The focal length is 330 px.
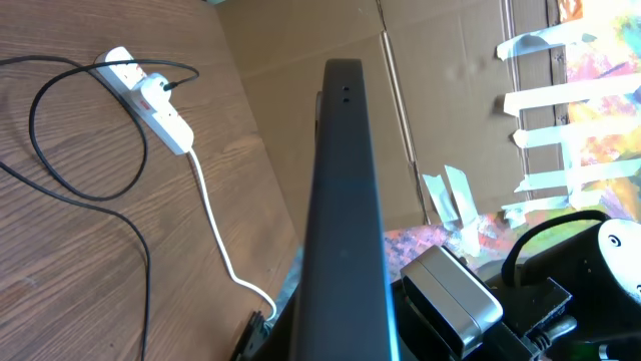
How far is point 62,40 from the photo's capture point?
1.494ft

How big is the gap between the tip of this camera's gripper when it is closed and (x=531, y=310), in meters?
0.103

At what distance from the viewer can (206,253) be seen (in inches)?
25.74

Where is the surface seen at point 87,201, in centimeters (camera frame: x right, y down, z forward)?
(-31.7, 2.7, 43.8)

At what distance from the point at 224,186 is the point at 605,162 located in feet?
3.391

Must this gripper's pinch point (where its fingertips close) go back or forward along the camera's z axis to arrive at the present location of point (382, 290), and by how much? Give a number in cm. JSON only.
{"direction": "back", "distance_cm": 3.9}

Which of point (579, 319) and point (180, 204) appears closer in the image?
point (579, 319)

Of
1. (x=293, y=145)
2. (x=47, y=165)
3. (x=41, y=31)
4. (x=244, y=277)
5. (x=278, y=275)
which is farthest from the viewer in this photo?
(x=293, y=145)

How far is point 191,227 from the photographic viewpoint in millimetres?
629

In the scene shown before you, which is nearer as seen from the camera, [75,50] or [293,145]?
[75,50]

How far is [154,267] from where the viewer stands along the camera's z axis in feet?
1.710

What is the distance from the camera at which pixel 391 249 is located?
1116 millimetres

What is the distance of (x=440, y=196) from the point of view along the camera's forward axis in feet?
3.308

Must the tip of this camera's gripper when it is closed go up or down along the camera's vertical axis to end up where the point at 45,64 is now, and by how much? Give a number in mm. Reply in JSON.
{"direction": "up", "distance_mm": 187}

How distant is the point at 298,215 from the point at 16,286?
0.810 m

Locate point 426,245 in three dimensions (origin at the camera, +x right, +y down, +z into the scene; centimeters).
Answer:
(35.1, 21.4, 109.0)

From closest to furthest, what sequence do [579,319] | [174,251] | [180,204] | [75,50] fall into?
[579,319]
[75,50]
[174,251]
[180,204]

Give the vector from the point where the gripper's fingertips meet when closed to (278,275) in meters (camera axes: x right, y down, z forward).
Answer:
(-0.121, 0.236, 0.839)

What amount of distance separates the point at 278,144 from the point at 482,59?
626 millimetres

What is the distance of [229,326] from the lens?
2.193 ft

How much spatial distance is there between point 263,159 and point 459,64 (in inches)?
24.39

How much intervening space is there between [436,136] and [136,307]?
0.832m

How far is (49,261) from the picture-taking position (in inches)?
14.90

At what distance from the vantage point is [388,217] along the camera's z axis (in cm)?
105.9

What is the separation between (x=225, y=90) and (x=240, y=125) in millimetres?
102

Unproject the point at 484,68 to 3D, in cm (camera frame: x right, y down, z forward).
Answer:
(43.7, -30.1, 86.8)

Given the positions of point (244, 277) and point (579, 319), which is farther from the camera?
point (244, 277)
